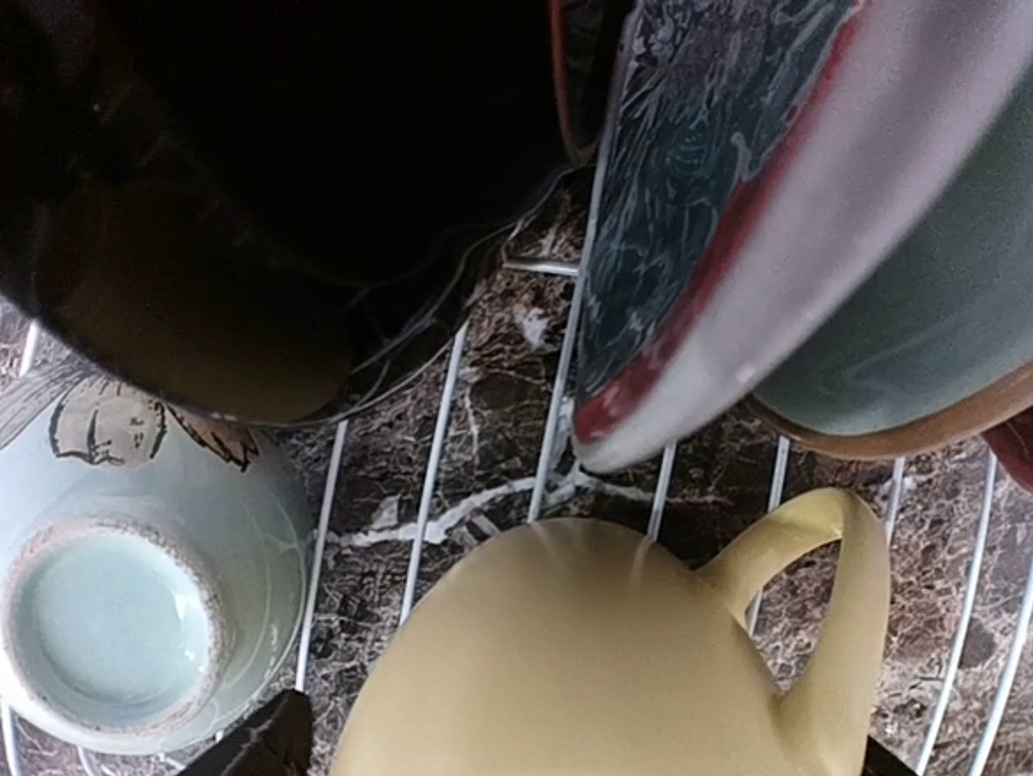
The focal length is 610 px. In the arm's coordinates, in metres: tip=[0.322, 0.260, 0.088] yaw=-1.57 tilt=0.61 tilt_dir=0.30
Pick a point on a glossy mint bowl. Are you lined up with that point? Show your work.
Glossy mint bowl: pixel (159, 529)
Where the gripper would land if lowered straight down: (549, 731)
Error right in the picture ~ -0.078 m
Error up in the picture ~ 0.032 m
Picture right, in the arm's axes = (cos(yaw), sin(yaw)) = (cos(-1.57), sin(-1.57)) = (0.001, -1.000)
Picture up, in the arm's axes = (-sin(yaw), cos(yaw)) = (1.000, 0.001)
Move = error right * picture right + error up * picture up = -0.078 * (0.001, -1.000) + 0.032 * (1.000, 0.001) = (0.032, 0.078) m
New position = tip + move = (0.322, 0.260) + (0.032, 0.078) = (0.354, 0.338) m
Distance to move = sqrt(0.032**2 + 0.078**2) = 0.084 m
Lined up (within 0.02 m)? 0.084 >= 0.02, so no
